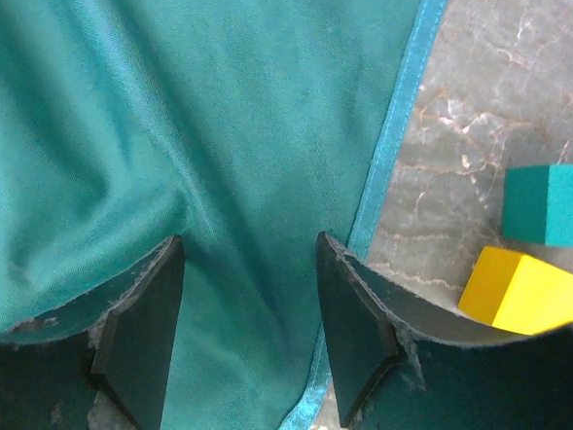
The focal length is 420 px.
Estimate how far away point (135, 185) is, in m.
0.155
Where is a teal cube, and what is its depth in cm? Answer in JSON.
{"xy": [569, 201], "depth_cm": 12.5}
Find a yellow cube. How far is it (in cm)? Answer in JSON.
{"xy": [526, 298], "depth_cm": 12.6}
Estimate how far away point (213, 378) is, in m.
0.155
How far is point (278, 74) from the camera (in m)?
0.153
